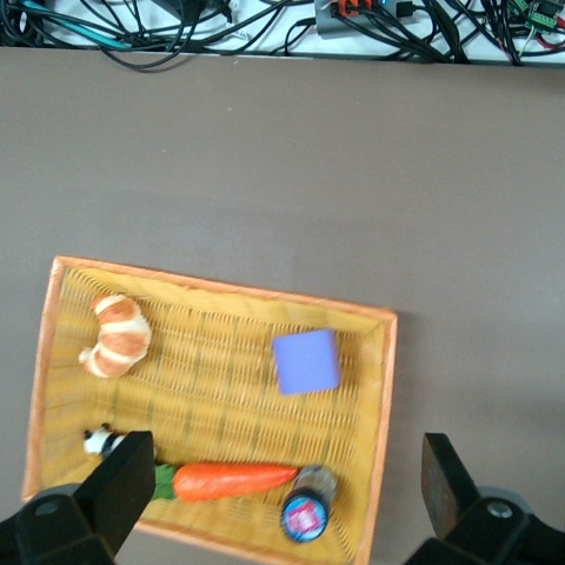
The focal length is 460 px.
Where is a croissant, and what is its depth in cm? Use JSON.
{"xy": [123, 341], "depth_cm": 51.1}
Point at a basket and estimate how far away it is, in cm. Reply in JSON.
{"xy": [204, 391], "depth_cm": 54.8}
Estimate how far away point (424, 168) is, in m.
0.525
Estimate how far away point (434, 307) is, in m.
0.519
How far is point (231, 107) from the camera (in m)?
0.557
